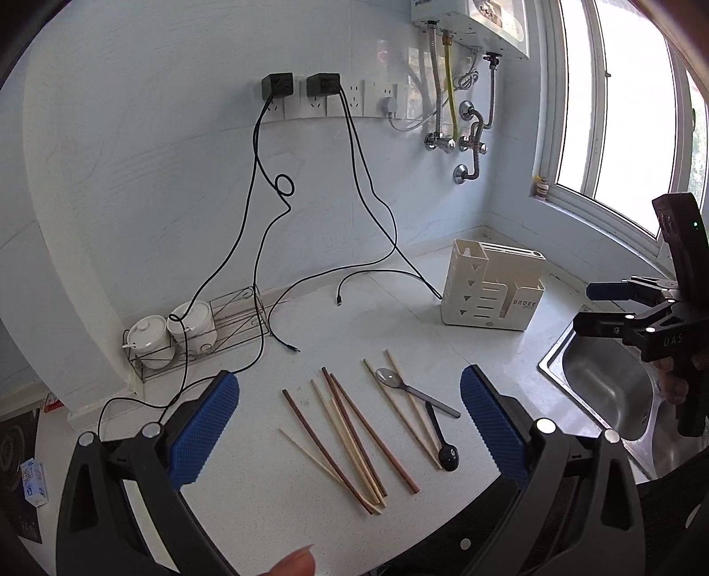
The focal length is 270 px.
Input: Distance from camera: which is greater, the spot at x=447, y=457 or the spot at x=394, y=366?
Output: The spot at x=394, y=366
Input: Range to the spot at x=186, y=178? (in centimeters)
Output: 39.2 cm
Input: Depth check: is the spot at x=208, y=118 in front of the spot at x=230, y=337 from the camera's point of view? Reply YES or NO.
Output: YES
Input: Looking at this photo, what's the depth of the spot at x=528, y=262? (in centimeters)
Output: 48.5 cm
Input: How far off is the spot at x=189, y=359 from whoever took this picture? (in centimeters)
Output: 47.2 cm
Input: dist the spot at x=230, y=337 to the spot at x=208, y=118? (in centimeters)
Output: 44.1 cm
